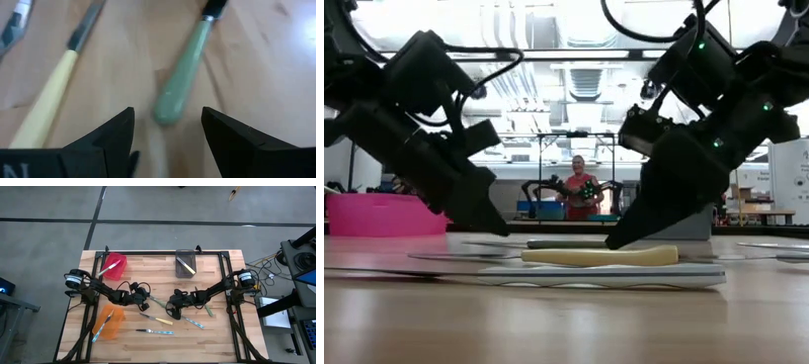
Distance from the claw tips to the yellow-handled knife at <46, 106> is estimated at 4 inches.
